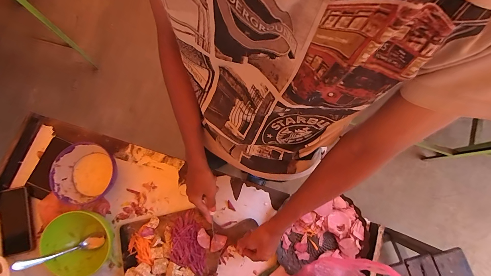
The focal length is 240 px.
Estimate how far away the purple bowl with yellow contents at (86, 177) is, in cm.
63.0
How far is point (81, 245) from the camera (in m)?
0.560
